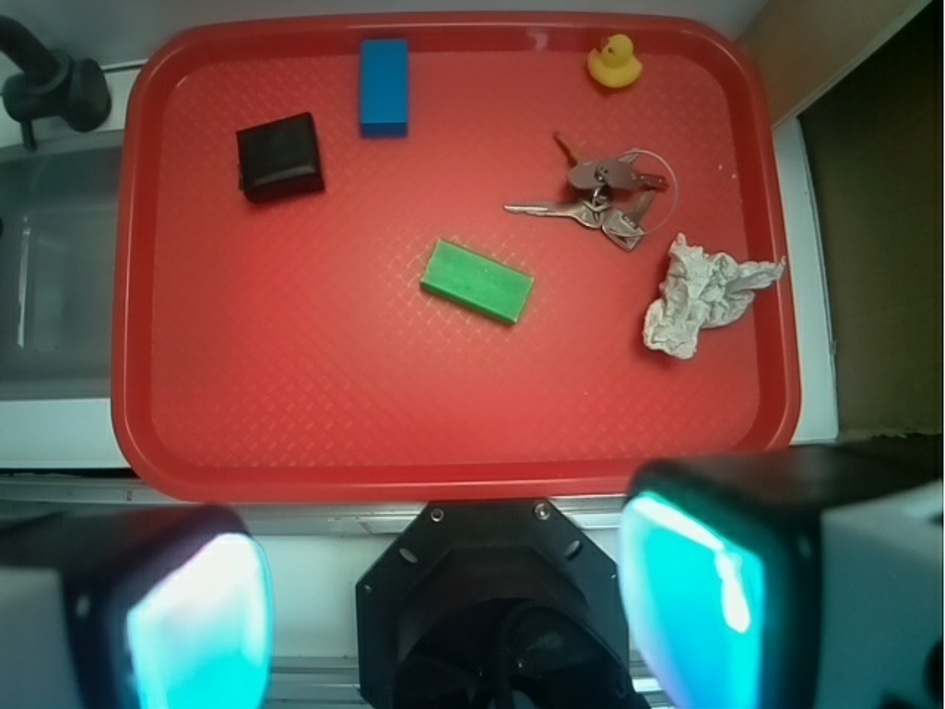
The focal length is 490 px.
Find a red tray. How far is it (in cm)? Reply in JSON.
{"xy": [297, 371], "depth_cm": 28.9}
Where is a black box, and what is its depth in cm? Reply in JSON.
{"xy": [278, 155], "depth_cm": 27.8}
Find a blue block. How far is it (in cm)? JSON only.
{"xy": [386, 87], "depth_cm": 29.6}
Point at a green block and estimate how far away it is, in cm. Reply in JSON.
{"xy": [476, 282], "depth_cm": 28.3}
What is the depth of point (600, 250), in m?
0.300
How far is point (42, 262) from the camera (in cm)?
29.3
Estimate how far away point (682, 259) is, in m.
0.269
